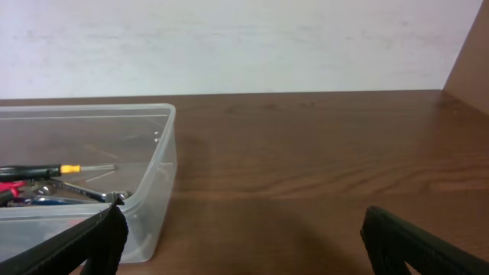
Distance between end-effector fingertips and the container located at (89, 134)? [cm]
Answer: The fingertips are 33.8 cm from the container located at (89, 134).
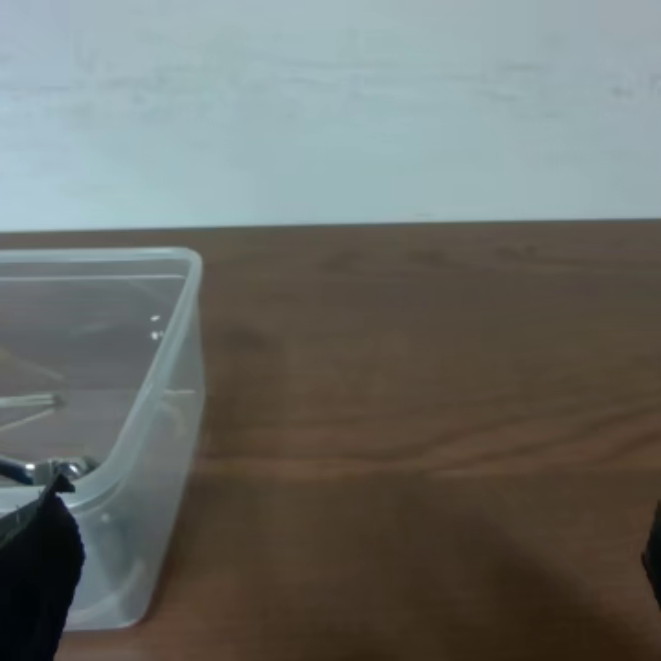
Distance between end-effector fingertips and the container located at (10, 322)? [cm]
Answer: The fingertips are 33.1 cm from the container located at (10, 322).
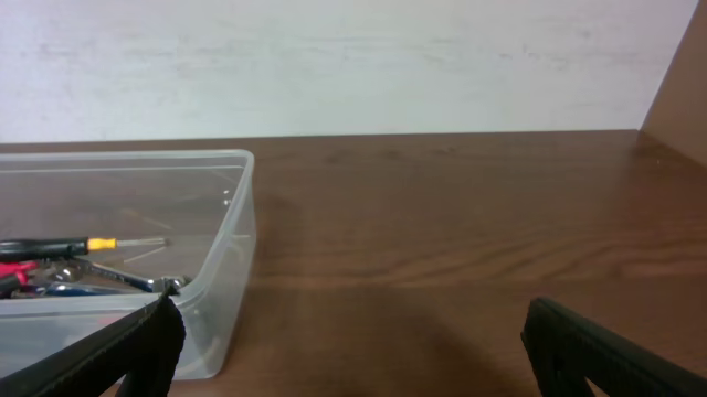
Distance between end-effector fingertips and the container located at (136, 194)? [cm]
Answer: The fingertips are 33.3 cm from the container located at (136, 194).
